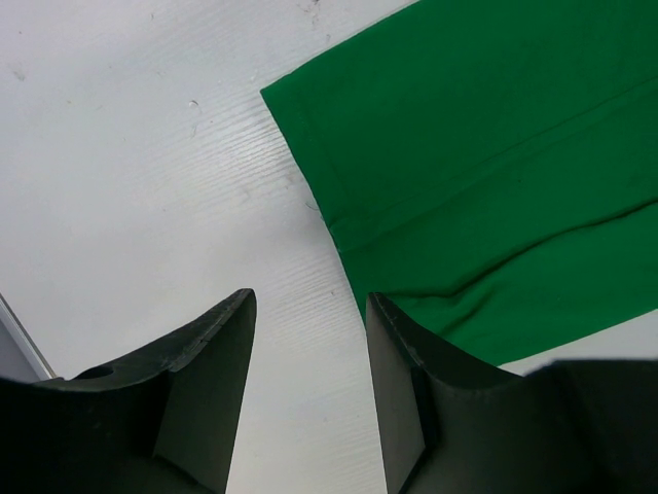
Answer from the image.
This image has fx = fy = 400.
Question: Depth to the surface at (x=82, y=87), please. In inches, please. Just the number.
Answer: 9.9

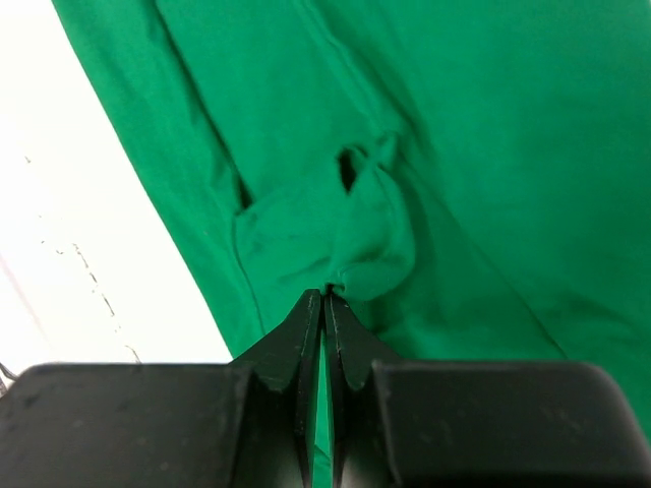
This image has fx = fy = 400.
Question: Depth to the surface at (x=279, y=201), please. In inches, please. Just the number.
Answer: 7.5

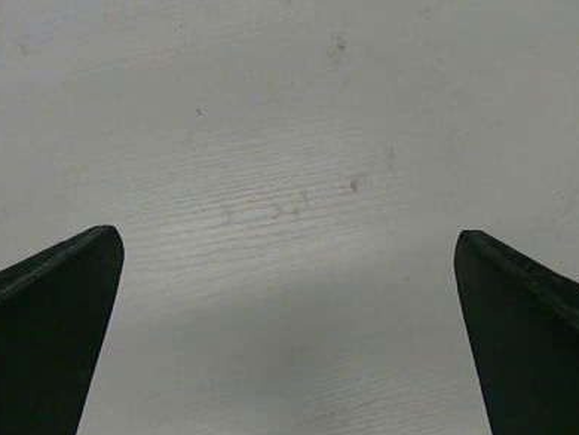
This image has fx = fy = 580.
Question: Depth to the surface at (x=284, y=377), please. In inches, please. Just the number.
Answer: 13.2

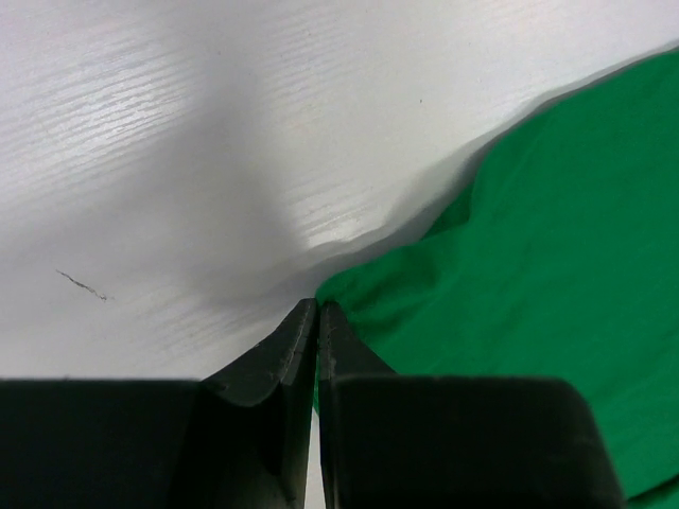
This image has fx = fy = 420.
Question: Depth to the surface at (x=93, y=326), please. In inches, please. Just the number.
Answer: 5.7

